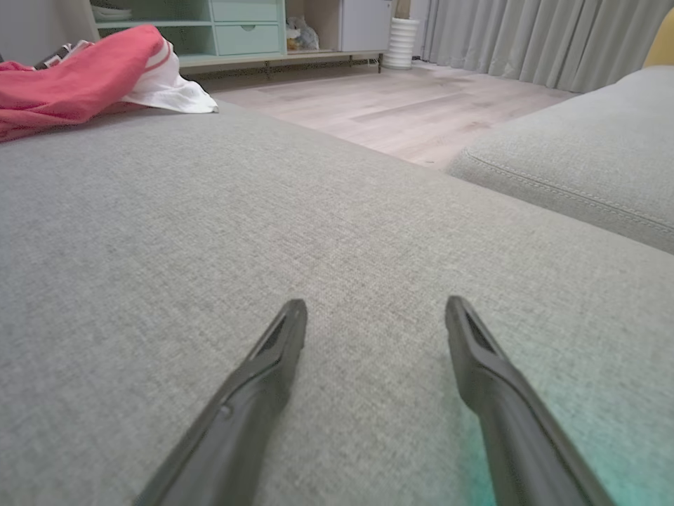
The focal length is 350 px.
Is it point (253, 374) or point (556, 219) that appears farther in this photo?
point (556, 219)

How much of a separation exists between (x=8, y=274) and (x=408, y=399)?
0.496ft

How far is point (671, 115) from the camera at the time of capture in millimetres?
507

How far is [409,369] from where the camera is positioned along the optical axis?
0.096 m

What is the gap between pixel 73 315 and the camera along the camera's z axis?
11.6 centimetres

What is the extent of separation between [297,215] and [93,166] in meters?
0.137

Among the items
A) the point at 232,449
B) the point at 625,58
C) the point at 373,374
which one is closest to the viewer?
the point at 232,449

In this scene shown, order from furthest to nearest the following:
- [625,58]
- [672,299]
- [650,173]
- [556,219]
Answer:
1. [625,58]
2. [650,173]
3. [556,219]
4. [672,299]

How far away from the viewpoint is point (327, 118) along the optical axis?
174.1 cm

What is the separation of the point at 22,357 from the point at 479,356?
127 millimetres

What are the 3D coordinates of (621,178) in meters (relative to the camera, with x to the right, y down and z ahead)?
(0.290, -0.077, 0.329)

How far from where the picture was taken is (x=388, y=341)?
0.345 ft

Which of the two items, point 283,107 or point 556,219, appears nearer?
point 556,219

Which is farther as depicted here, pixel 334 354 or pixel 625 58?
pixel 625 58

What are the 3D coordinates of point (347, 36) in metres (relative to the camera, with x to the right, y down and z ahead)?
(0.074, -1.472, 2.457)

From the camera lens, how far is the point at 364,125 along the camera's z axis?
167.3cm

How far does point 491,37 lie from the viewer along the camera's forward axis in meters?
3.101

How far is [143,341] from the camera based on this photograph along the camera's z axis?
0.348ft

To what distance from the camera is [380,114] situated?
72.07 inches

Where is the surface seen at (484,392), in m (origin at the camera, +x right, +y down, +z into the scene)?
(0.033, 0.032, 0.073)

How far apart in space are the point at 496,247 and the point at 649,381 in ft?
0.259

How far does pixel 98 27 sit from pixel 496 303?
2.086 meters

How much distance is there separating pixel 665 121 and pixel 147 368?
2.251 feet
